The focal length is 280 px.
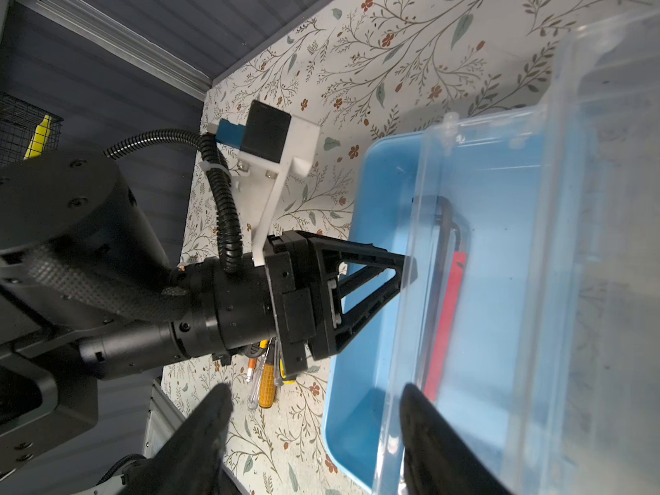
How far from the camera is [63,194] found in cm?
10.5

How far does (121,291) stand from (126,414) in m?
0.763

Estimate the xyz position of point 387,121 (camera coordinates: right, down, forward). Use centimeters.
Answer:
(6.7, -14.1, 33.2)

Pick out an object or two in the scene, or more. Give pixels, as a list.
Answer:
- clear lid (619,256)

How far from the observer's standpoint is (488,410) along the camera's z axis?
0.235 meters

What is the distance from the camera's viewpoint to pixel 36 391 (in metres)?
0.135

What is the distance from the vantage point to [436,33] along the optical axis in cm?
30.4

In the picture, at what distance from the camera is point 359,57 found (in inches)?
14.64

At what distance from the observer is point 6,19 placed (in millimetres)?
465

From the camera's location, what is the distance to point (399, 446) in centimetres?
17.6

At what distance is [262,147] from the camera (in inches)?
6.36

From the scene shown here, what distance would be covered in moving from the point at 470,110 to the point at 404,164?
3.07 inches

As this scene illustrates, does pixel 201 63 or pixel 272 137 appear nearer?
pixel 272 137

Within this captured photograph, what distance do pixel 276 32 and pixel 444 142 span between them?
19.63 inches

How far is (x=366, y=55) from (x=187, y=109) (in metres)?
0.565

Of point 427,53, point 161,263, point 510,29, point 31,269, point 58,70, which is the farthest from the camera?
point 58,70

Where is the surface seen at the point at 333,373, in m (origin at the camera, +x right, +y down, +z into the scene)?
(0.002, 0.105, 0.251)
